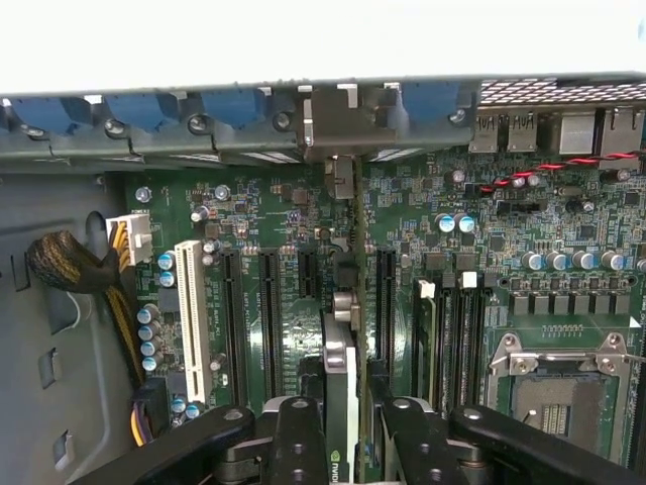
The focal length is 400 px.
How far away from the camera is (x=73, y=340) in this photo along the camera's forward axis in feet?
0.578

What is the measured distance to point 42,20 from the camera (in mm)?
52

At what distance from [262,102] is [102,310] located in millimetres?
158

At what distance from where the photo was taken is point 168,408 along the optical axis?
221mm

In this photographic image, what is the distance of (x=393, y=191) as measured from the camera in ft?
0.664

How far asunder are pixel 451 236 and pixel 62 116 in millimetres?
173

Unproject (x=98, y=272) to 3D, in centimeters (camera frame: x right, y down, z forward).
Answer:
(-8.9, 1.0, 15.6)

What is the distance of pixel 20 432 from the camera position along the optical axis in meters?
0.147

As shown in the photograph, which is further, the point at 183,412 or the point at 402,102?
the point at 183,412

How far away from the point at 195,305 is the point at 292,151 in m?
0.124

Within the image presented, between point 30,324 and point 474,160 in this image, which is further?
point 474,160

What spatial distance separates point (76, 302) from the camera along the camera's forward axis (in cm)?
16.7

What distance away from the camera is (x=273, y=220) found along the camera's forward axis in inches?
8.14

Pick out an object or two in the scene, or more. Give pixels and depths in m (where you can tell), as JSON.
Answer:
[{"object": "gpu", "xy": [341, 355]}, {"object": "green motherboard", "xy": [283, 217], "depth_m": 0.206}, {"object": "processor socket", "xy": [560, 374], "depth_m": 0.214}]

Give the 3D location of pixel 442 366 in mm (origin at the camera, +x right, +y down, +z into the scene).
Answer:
(65, 64, 214)

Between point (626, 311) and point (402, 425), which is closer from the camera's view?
point (402, 425)

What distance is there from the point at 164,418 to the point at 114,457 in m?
0.029

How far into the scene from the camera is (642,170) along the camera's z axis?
0.197 metres
